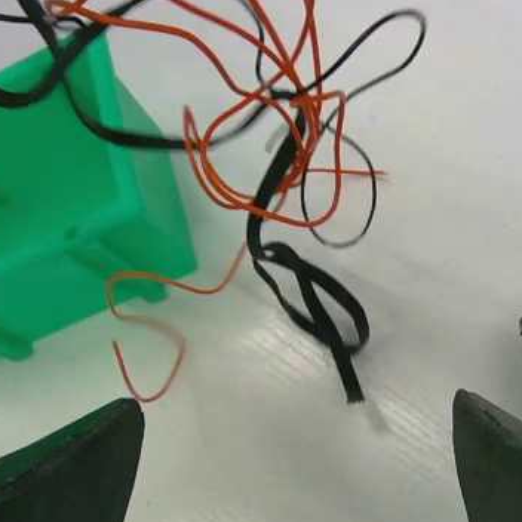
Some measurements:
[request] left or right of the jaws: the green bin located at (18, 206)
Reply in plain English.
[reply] For the green bin located at (18, 206), it's left.
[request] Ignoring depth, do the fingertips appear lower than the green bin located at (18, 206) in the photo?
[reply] Yes.
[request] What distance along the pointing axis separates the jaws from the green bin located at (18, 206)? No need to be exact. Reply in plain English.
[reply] Around 0.22 meters forward.
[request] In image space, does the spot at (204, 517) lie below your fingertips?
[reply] Yes.
